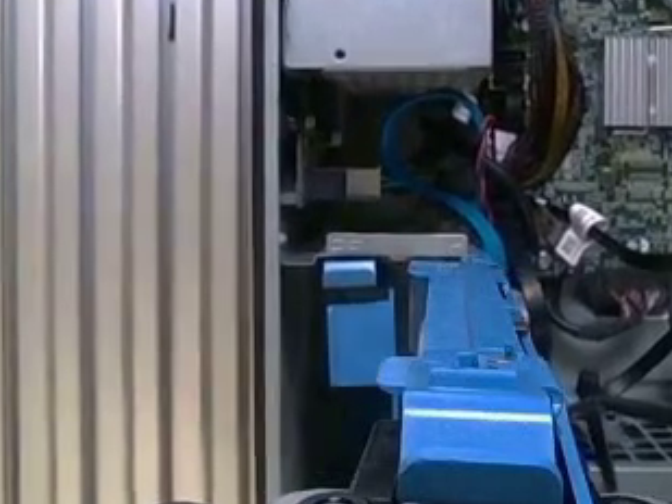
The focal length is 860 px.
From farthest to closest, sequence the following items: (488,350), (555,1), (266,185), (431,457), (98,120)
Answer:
1. (98,120)
2. (555,1)
3. (266,185)
4. (488,350)
5. (431,457)

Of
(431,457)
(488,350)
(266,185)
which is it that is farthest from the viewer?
(266,185)

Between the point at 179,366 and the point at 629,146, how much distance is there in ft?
0.797

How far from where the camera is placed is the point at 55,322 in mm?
441

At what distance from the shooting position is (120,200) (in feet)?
1.418

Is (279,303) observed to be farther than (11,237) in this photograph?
No

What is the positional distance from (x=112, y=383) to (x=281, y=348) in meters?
0.207

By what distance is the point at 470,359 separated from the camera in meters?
0.150

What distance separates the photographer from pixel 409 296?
0.272m

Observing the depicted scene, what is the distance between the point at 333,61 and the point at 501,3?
141 millimetres

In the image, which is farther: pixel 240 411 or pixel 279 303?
pixel 240 411

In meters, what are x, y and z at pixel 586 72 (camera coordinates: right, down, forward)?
(0.115, -0.083, 0.385)

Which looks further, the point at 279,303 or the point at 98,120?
the point at 98,120

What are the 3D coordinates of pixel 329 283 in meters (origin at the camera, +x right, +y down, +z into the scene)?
(-0.002, 0.009, 0.266)

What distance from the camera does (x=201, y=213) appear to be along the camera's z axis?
1.411 ft

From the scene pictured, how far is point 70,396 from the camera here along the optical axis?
44.4 centimetres

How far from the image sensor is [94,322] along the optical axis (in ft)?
1.444

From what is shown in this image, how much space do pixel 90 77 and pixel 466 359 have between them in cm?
33.1

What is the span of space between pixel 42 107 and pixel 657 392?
0.332 m

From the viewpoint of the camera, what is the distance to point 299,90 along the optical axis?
0.281m

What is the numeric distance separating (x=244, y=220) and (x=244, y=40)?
89 mm

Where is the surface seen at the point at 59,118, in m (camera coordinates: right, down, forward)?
(-0.136, -0.067, 0.431)

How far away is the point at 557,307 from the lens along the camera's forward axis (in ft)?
1.331
